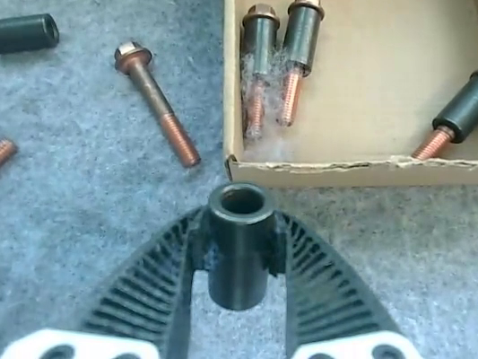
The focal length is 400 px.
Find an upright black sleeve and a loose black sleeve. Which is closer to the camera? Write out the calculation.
Upright black sleeve: pixel (240, 246), depth ≈ 11.2 cm
Loose black sleeve: pixel (21, 33), depth ≈ 21.8 cm
Compare the depths: 11.2 < 21.8
Closer to the camera: upright black sleeve
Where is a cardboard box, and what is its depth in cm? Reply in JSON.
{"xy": [350, 165], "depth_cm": 16.0}
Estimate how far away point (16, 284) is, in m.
0.187
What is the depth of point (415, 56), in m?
0.233
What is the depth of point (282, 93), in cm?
21.0
